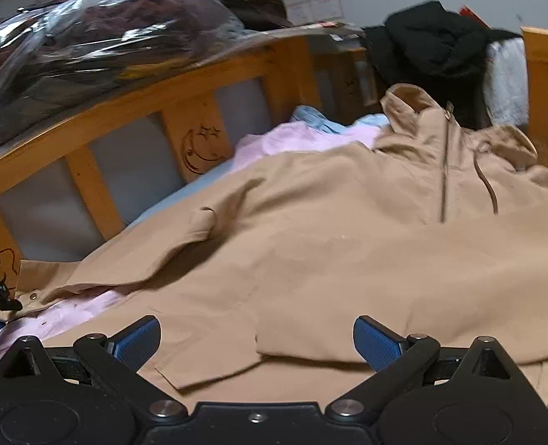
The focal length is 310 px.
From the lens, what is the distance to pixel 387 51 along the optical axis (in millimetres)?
756

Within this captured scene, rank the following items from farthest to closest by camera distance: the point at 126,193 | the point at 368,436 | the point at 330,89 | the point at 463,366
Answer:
the point at 330,89 → the point at 126,193 → the point at 463,366 → the point at 368,436

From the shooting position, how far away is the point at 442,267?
26.5 centimetres

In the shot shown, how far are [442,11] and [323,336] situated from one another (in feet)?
2.88

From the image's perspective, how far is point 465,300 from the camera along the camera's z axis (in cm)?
22.6

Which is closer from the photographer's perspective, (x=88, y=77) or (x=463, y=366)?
(x=463, y=366)

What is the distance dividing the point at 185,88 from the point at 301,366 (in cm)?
50.8

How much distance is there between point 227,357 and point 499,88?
2.958ft

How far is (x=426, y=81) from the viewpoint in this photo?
67.3 centimetres

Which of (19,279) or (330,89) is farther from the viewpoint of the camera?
(330,89)

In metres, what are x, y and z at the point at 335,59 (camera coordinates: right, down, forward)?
(0.177, -0.464, 0.783)

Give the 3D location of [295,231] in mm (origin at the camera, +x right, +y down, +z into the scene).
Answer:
(24, 10, 343)

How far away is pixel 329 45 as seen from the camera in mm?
769

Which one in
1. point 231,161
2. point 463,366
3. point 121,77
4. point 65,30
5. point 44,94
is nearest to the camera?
point 463,366

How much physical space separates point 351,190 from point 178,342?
0.27 meters

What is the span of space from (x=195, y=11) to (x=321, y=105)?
0.45m

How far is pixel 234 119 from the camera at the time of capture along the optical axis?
0.63 meters

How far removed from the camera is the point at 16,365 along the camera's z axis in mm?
57

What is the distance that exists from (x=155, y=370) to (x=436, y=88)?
83.0 cm

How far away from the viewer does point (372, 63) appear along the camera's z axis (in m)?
0.86

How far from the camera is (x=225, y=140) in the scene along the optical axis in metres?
0.61

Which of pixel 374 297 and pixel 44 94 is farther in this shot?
pixel 44 94

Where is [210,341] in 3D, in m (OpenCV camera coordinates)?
(-0.053, 0.099, 0.240)
